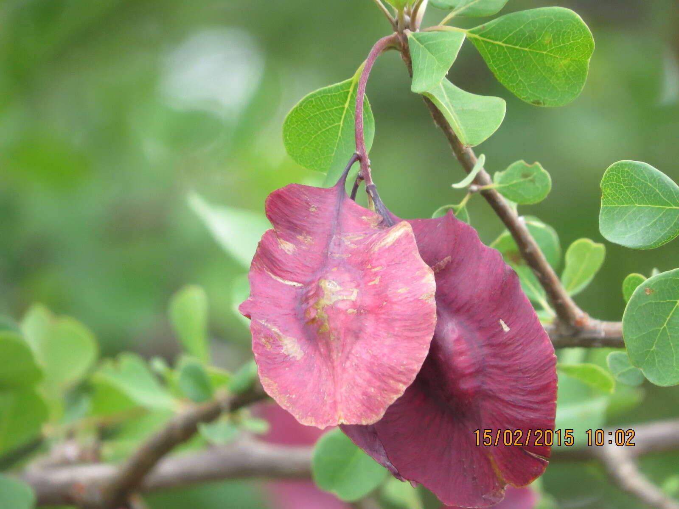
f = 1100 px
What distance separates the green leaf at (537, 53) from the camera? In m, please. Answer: 0.228 m.
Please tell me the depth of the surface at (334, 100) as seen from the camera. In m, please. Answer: 0.231 m.
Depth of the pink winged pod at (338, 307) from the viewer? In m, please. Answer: 0.193 m.
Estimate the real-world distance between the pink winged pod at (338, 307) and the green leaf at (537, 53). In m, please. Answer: 0.075 m.
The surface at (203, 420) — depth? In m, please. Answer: 0.327 m.
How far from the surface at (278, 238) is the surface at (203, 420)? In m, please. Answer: 0.138 m.
